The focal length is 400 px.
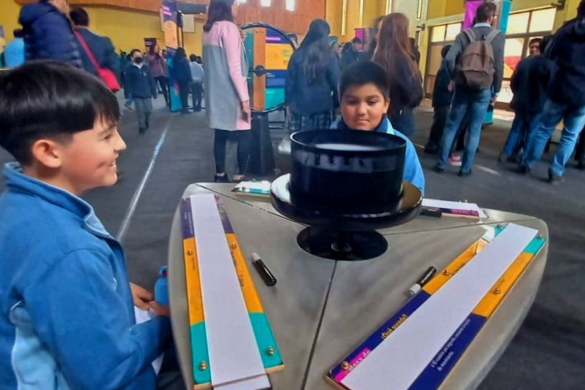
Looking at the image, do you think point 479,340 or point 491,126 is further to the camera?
point 491,126

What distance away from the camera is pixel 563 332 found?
1.61m

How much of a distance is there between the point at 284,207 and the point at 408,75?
8.17 ft

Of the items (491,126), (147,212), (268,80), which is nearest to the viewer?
(147,212)

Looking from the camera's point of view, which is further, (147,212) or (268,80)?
(268,80)

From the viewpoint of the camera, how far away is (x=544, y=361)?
1464mm

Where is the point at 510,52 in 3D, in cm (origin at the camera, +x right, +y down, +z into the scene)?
(490, -318, 894)

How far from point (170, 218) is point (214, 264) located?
2064mm

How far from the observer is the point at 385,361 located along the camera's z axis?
22.6 inches

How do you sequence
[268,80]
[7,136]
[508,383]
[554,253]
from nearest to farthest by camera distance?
[7,136]
[508,383]
[554,253]
[268,80]

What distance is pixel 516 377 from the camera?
1.39 meters

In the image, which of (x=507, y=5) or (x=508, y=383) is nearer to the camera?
(x=508, y=383)

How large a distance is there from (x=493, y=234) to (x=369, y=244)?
320 mm

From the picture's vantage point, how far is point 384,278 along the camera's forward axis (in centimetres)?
82

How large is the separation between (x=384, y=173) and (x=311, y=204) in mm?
149

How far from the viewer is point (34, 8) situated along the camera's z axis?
256 centimetres

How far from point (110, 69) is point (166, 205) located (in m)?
1.17

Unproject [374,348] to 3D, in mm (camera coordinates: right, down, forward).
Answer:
(125, 234, 602)

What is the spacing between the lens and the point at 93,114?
0.79 m

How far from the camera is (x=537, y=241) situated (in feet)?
3.12

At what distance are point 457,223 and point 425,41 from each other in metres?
11.5

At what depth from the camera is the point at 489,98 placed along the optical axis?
340 cm

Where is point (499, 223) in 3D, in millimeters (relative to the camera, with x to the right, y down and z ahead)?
(555, 78, 1062)
